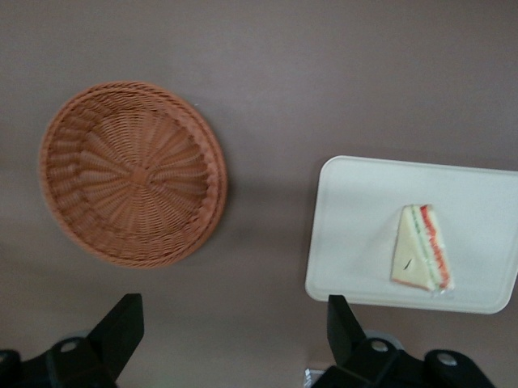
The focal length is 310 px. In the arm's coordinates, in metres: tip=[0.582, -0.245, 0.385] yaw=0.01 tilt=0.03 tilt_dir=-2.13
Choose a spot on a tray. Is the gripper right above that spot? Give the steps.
Tray: at (356, 218)
Going straight down, the gripper lands at: (256, 185)
Error right in the picture ~ 0.173 m
Error up in the picture ~ -0.060 m
Picture right, in the arm's axes = (cos(yaw), sin(yaw)) = (cos(0.01), sin(0.01)) = (1.000, 0.010)
Picture up, in the arm's axes = (-sin(yaw), cos(yaw)) = (-0.010, 1.000)
Move = error right * picture right + error up * picture up = 0.173 * (1.000, 0.010) + (-0.060) * (-0.010, 1.000) = (0.174, -0.058) m
New position = tip + move = (0.582, -0.245) + (0.174, -0.058) = (0.756, -0.303) m
Distance to move = sqrt(0.174**2 + (-0.058)**2) = 0.183 m
Lined up (within 0.02 m)? 0.183 >= 0.02, so no
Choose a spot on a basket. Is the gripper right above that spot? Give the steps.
Basket: at (133, 194)
Going straight down, the gripper lands at: (256, 185)
Error right in the picture ~ -0.209 m
Error up in the picture ~ -0.011 m
Picture right, in the arm's axes = (cos(yaw), sin(yaw)) = (cos(0.01), sin(0.01)) = (1.000, 0.010)
Picture up, in the arm's axes = (-sin(yaw), cos(yaw)) = (-0.010, 1.000)
Move = error right * picture right + error up * picture up = -0.209 * (1.000, 0.010) + (-0.011) * (-0.010, 1.000) = (-0.209, -0.013) m
New position = tip + move = (0.582, -0.245) + (-0.209, -0.013) = (0.373, -0.258) m
Distance to move = sqrt((-0.209)**2 + (-0.013)**2) = 0.209 m
Lined up (within 0.02 m)? 0.209 >= 0.02, so no
